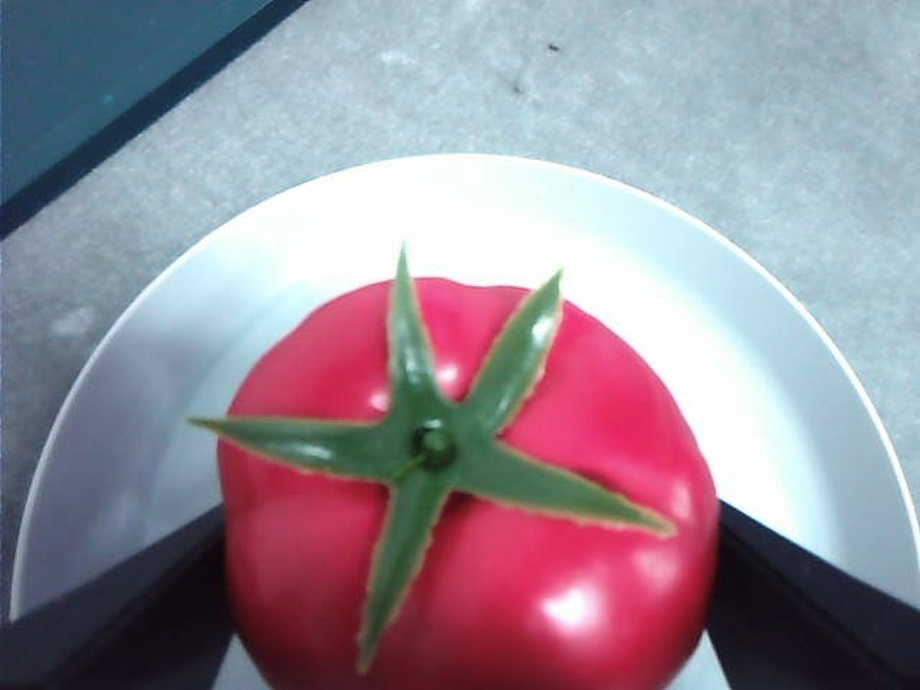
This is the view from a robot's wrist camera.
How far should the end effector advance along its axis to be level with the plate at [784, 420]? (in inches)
Approximately 1.8 inches.

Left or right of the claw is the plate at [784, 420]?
Right, that's it.

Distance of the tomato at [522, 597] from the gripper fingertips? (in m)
Distance is 0.050 metres.

